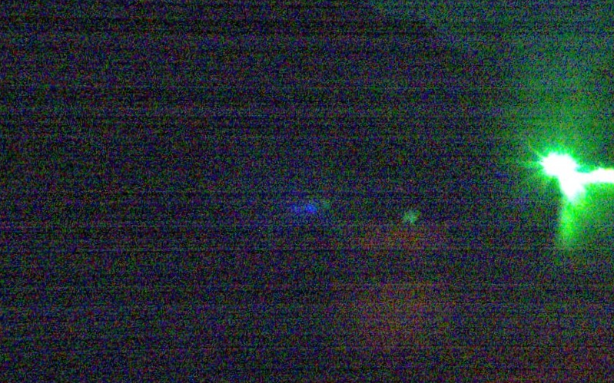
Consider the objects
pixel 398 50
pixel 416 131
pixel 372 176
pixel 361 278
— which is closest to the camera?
pixel 361 278

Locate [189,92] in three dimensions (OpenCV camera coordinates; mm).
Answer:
(-2581, -2171, 17943)

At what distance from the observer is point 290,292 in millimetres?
10996

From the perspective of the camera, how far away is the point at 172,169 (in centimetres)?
1829

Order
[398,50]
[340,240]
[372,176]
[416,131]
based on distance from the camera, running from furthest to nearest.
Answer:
[398,50] > [416,131] > [372,176] > [340,240]

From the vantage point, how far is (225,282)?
12.8 meters

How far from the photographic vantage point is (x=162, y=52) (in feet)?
56.0

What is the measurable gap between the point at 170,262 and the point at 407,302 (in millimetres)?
6241

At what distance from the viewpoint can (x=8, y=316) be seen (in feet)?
32.2

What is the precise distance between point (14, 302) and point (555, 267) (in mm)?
8412

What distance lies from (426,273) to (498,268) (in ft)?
4.50

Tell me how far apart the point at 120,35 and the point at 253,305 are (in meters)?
9.00

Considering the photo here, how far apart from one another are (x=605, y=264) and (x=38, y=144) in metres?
11.0

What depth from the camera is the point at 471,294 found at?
1014cm

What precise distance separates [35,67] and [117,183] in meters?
3.14

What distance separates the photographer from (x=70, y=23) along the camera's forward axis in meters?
15.7

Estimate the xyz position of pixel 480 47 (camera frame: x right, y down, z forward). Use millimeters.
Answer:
(10155, -8145, 43555)

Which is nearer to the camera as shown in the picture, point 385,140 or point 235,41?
point 235,41

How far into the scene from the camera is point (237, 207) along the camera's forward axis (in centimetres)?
1978

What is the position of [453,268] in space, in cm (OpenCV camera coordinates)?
(261, 132, 1338)

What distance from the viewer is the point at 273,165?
70.4 feet

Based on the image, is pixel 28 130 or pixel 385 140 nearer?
pixel 28 130

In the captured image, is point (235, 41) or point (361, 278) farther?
point (235, 41)
